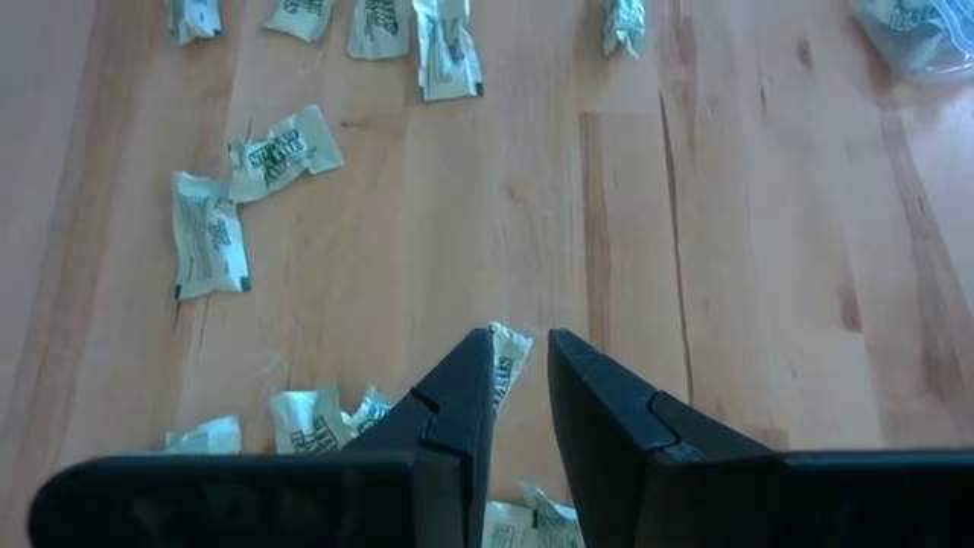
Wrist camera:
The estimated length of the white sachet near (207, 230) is 5 centimeters.
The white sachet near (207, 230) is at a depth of 22 centimeters.
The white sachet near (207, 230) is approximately 3 centimeters in width.
